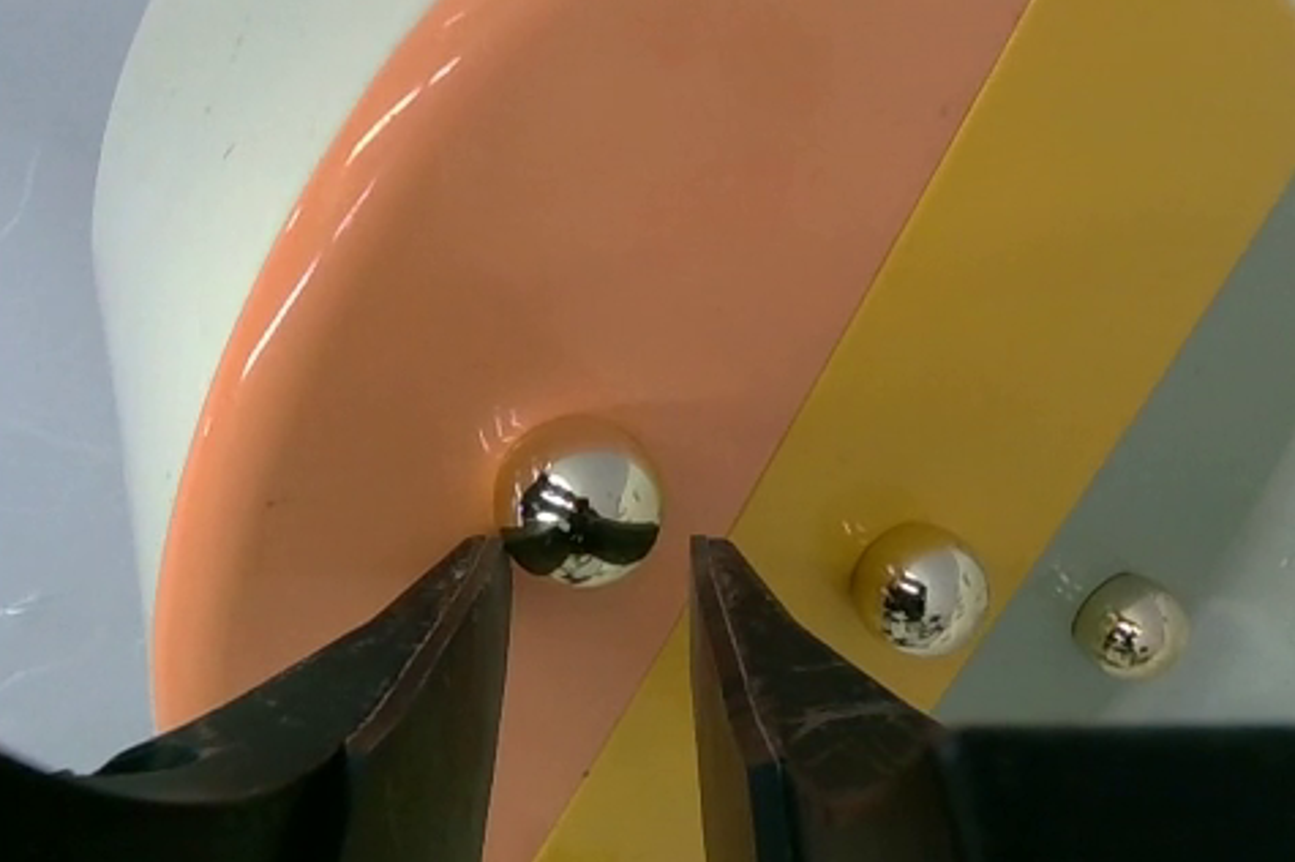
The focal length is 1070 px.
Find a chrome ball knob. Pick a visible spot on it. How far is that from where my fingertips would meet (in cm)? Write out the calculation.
Where the fingertips would meet: pixel (598, 556), depth ≈ 14.9 cm
Chrome ball knob: pixel (576, 500), depth ≈ 13.9 cm
Ahead = object depth - fingertip depth = 13.9 - 14.9 = -1.0 cm
Right of the fingertips ≈ -0.2 cm
Down from the fingertips ≈ -0.8 cm
Straight-line distance = √(ahead² + right² + down²) = √((-1.0)² + (-0.2)² + (-0.8)²) = 1.3 cm
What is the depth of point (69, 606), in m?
0.480
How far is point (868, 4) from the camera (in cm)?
13.2
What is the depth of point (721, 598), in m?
0.114
